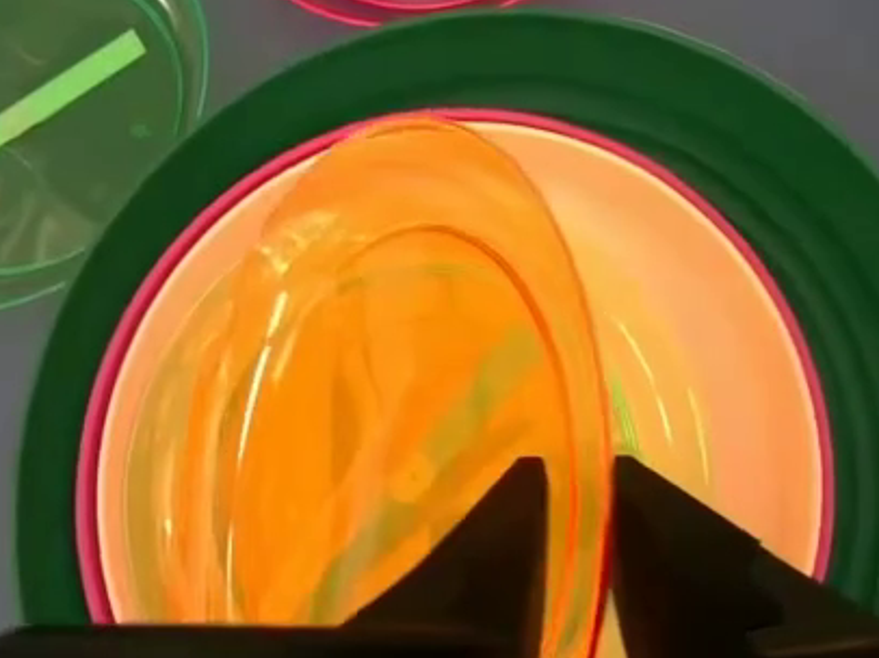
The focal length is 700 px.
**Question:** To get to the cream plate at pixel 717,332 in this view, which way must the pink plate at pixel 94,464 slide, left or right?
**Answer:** Right.

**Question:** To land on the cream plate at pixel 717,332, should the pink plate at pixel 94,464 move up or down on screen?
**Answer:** Up.

